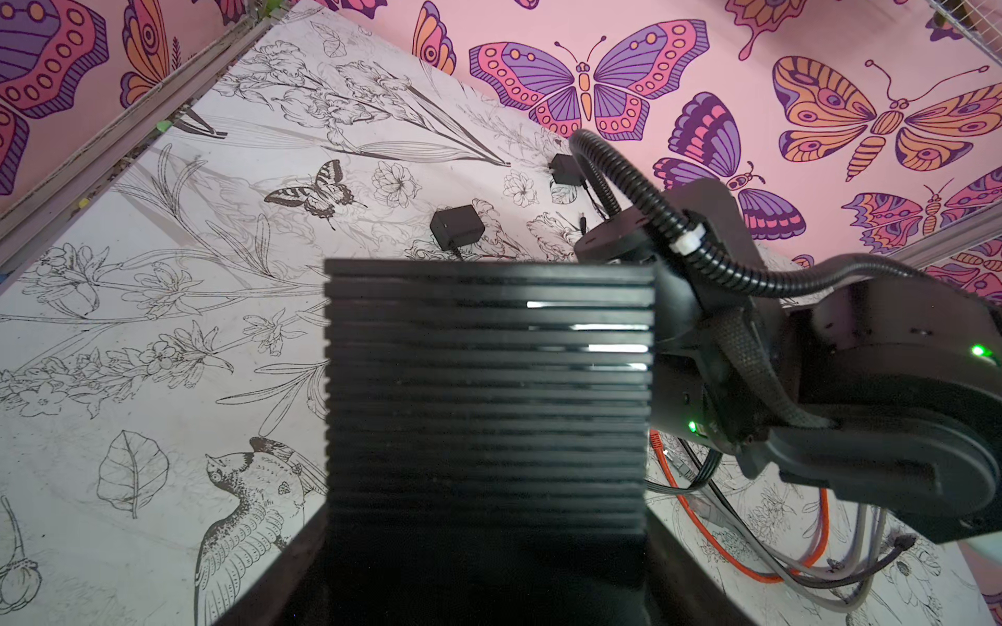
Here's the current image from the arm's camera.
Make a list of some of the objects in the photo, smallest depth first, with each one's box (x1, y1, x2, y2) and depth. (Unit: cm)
black power adapter: [431, 205, 485, 251], 37.4 cm
black power adapter: [548, 154, 584, 186], 51.2 cm

